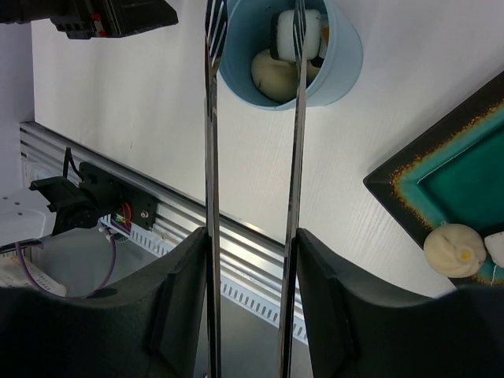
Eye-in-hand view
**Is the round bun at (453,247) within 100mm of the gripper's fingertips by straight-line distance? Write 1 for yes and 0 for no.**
0

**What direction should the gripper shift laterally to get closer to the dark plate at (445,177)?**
Right

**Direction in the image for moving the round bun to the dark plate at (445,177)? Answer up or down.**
Up

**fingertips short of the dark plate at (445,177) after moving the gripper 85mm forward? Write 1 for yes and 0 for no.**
1

